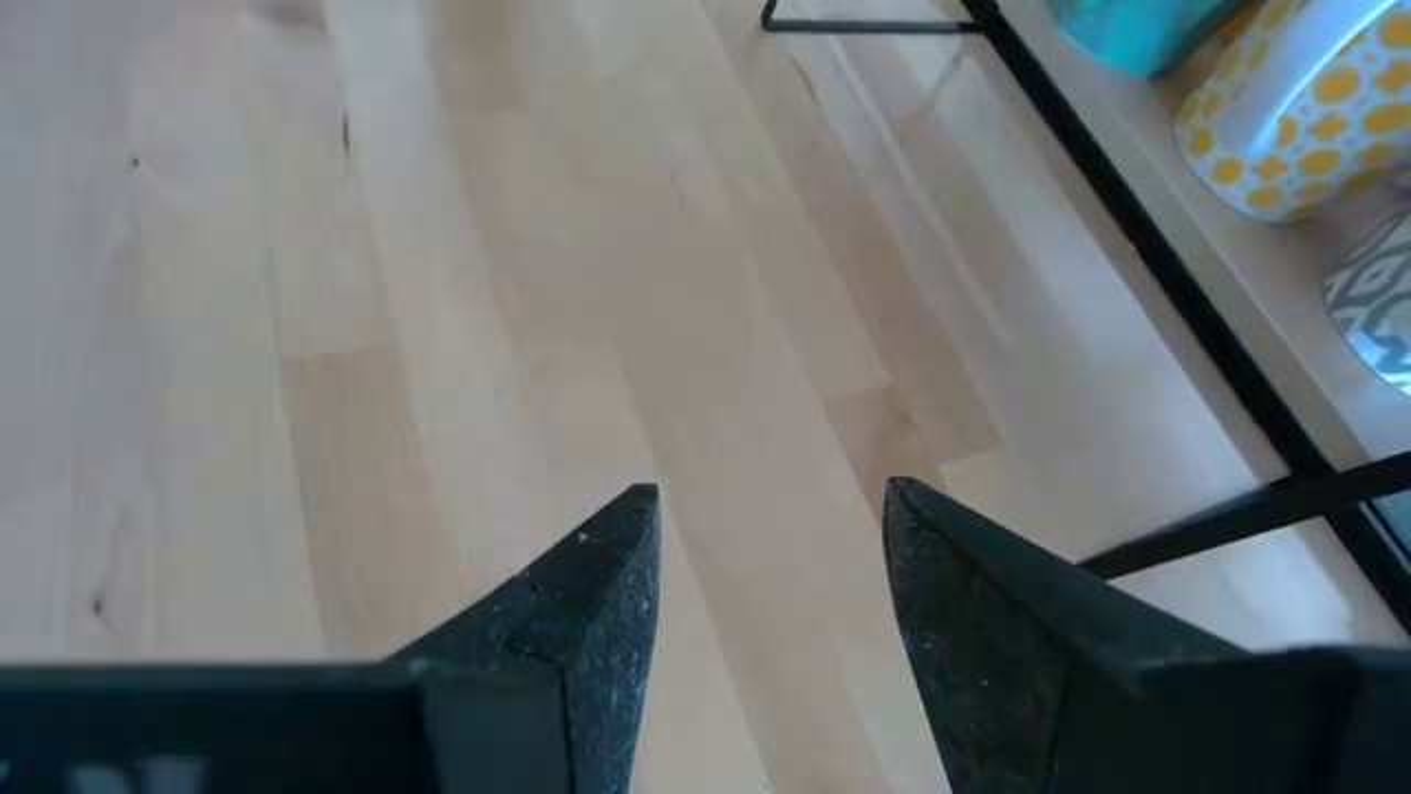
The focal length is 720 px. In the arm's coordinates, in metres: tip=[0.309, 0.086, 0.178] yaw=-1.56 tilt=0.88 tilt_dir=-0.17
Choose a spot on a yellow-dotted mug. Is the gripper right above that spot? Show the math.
Yellow-dotted mug: at (1295, 120)
Spot straight below the gripper: (624, 684)
Error right in the picture ≈ 0.199 m
Error up in the picture ≈ 0.164 m
Picture right, in the arm's axes = (cos(yaw), sin(yaw)) = (cos(-1.56), sin(-1.56)) = (0.011, -1.000)
Picture up, in the arm's axes = (-sin(yaw), cos(yaw)) = (1.000, 0.011)
Move = error right × picture right + error up × picture up = 0.199 × (0.011, -1.000) + 0.164 × (1.000, 0.011) = (0.166, -0.197) m
Target = tip + move = (0.309, 0.086) + (0.166, -0.197) = (0.475, -0.111) m
Distance to move = √(0.166² + (-0.197)²) = 0.258 m
Lined up (within 0.02 m)? 0.258 ≥ 0.02, so no
